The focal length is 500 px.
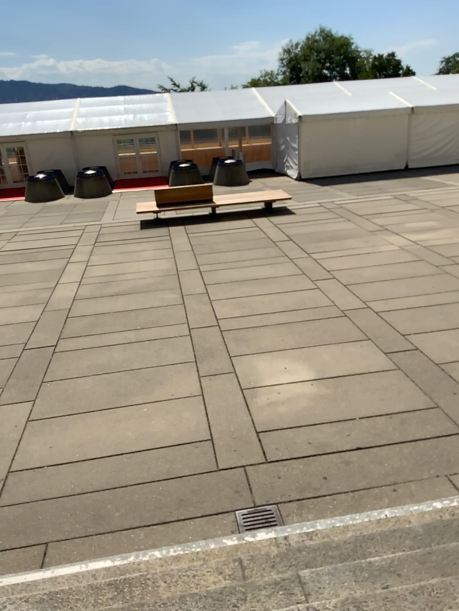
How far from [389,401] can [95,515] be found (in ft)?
8.85

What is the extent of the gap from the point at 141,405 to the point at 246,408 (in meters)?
1.04

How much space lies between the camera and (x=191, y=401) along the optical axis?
16.3ft

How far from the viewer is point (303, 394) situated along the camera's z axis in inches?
193

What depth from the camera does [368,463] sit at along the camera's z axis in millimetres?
3920

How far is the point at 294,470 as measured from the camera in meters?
3.91

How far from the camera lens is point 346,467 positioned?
390cm

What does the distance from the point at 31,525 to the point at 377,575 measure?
2.39 m

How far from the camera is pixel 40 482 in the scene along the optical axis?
3.95 metres

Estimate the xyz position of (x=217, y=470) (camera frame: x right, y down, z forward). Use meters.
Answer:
(-0.09, 1.35, 3.96)

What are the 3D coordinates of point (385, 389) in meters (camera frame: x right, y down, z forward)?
(1.49, 0.86, 4.80)

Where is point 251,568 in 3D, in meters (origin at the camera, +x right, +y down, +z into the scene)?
(0.12, 1.46, 2.74)

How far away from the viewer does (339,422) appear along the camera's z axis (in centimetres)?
444

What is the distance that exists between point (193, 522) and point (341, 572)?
1280 mm

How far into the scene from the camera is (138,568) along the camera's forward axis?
9.55 feet

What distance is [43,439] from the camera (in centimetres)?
451
